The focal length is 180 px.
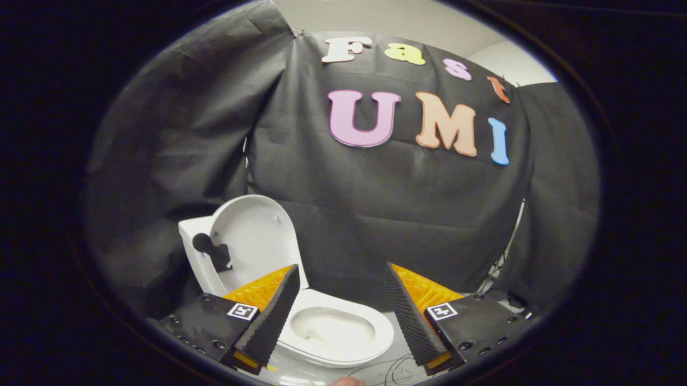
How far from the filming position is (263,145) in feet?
2.307

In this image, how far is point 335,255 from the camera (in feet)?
2.445

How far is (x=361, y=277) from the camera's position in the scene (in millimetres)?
746

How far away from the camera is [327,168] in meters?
0.707

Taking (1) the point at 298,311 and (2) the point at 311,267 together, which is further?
(2) the point at 311,267

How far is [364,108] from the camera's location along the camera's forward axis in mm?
640

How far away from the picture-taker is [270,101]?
2.180ft

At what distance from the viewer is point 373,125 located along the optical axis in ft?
2.131

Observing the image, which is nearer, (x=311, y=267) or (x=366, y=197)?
(x=366, y=197)

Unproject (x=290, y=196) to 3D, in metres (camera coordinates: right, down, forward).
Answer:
(-0.254, -0.018, 0.741)

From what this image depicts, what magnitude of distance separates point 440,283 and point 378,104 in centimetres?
102.0

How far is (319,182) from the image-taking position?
2.358 feet

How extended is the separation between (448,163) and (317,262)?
77.3 centimetres

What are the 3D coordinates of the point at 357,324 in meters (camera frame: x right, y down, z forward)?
(0.026, 0.409, 0.384)

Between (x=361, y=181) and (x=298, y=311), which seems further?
(x=361, y=181)

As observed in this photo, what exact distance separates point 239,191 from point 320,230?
41.2 cm

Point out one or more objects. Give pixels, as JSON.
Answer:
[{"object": "white toilet lid", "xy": [257, 235]}, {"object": "dark round knob", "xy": [203, 242]}, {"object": "pale grey floor", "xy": [386, 364]}]

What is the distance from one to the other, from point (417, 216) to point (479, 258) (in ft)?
1.625
